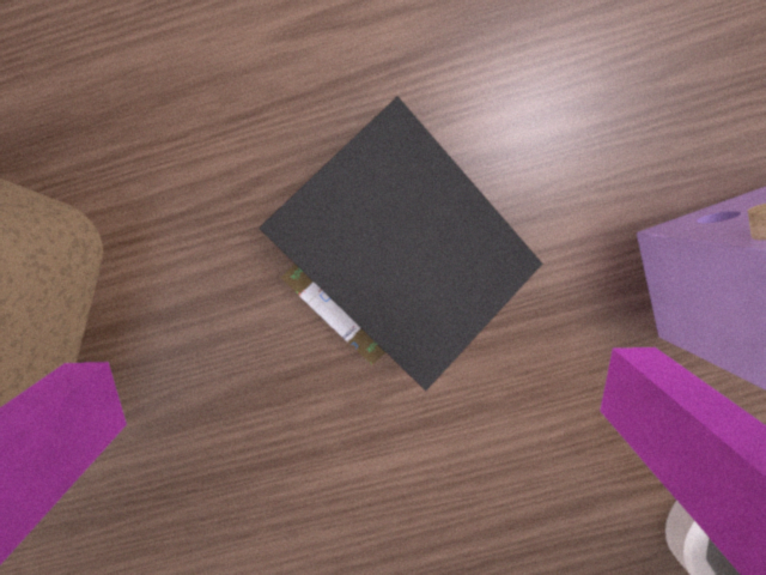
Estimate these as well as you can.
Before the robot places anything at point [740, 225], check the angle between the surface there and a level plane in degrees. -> 90
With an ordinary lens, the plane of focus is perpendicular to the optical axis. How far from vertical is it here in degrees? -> 77
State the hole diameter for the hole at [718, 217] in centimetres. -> 2
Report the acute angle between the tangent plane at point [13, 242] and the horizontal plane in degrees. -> 90
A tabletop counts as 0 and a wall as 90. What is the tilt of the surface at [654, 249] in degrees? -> 90
